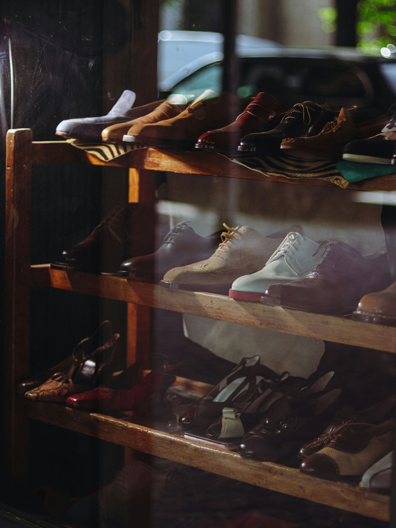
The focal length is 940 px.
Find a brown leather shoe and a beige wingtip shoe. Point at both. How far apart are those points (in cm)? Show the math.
Brown leather shoe: at (333, 281), depth ≈ 171.8 cm
Beige wingtip shoe: at (224, 262), depth ≈ 187.4 cm
Gap in the image plane ≈ 19.9 cm
Depth gap = 187.4 − 171.8 = 15.6 cm
Distance = √(gap in the image plane² + depth gap²) = √(19.9² + 15.6²) = 25.3 cm
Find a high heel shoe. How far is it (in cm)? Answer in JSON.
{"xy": [128, 387], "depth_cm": 203.5}
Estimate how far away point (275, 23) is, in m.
1.65
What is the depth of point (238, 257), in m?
1.88
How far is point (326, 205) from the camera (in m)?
1.98
